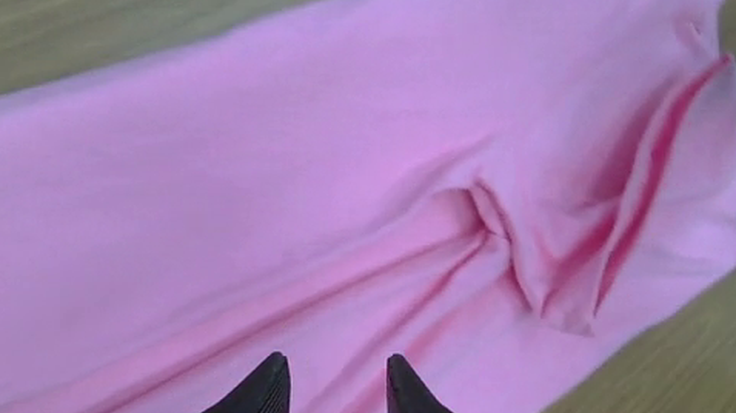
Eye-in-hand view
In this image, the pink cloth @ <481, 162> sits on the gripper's right.
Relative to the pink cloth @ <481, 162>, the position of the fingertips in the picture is lower.
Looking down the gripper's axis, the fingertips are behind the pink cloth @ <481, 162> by 5.2 inches.
